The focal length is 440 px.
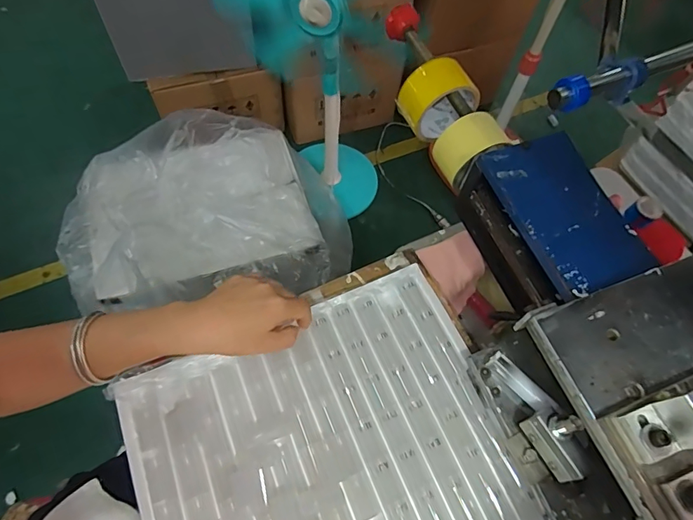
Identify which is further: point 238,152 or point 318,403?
point 238,152

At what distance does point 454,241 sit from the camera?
58.9 centimetres

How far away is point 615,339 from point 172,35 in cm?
123.6

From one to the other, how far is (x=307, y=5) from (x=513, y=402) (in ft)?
2.305

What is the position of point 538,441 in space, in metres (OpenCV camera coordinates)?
(0.165, 0.155, 0.381)

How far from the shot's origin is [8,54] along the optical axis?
1.708 metres

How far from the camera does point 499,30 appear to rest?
1.249 metres

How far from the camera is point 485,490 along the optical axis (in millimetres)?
403

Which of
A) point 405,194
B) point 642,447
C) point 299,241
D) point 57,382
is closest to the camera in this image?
point 642,447

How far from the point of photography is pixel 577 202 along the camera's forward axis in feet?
1.374

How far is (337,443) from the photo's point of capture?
1.366 ft

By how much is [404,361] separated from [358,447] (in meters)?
0.093

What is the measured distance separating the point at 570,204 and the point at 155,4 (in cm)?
110.6

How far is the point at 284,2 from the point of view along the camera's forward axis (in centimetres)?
77.8

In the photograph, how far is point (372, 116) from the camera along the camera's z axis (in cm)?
139.7

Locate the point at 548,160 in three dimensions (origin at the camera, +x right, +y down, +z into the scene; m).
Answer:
(0.199, -0.098, 0.439)

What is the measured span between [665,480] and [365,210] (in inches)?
42.34

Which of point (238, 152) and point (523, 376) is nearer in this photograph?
point (523, 376)

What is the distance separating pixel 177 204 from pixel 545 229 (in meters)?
0.707

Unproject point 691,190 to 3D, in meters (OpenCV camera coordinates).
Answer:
(0.736, -0.148, 0.945)

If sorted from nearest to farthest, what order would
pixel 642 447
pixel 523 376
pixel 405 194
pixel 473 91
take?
pixel 642 447 < pixel 523 376 < pixel 473 91 < pixel 405 194

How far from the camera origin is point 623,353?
330 mm
